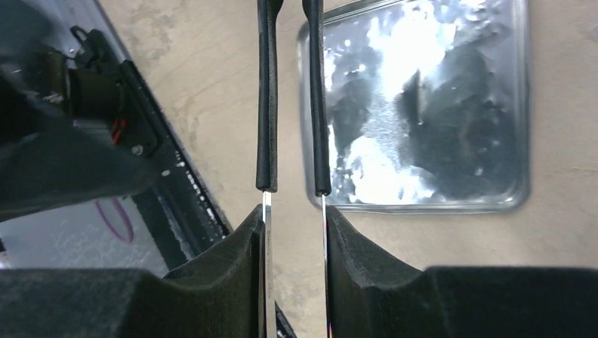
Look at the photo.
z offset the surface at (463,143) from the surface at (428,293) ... 23 cm.
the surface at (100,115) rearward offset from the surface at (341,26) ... 11 cm.
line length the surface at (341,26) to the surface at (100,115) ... 32 cm.
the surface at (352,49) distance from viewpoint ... 30 cm.
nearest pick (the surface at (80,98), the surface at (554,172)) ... The surface at (554,172).
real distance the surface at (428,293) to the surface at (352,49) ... 30 cm.
